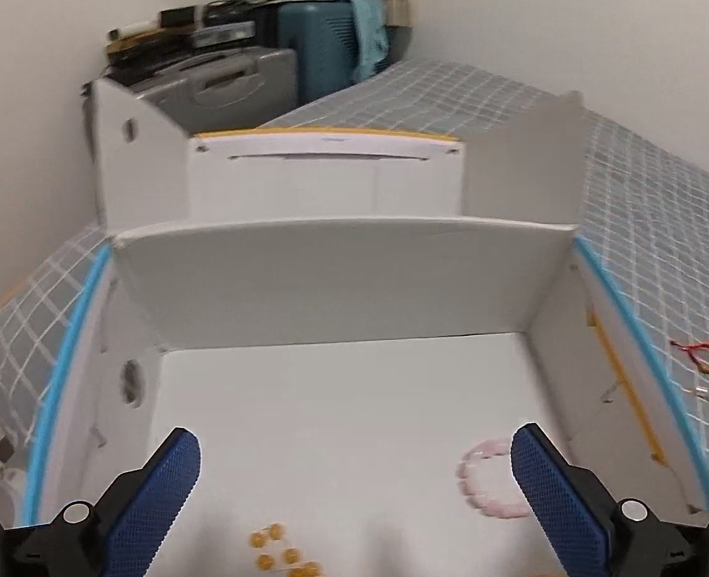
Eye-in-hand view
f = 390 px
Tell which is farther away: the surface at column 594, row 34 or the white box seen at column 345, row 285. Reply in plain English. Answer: Depth comparison of the surface at column 594, row 34 and the white box seen at column 345, row 285: the farther is the surface at column 594, row 34.
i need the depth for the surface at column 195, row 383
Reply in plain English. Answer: The depth of the surface at column 195, row 383 is 27.7 cm.
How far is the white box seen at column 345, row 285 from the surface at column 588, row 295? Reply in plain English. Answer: The straight-line distance between the white box seen at column 345, row 285 and the surface at column 588, row 295 is 17.8 cm.
